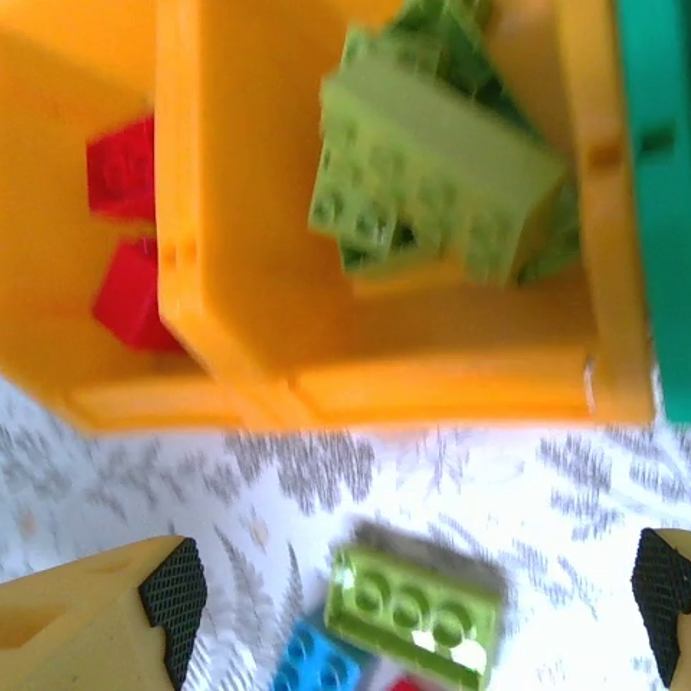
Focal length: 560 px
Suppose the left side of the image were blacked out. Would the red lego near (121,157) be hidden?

yes

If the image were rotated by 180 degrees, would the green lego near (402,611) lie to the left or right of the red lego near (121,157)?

left

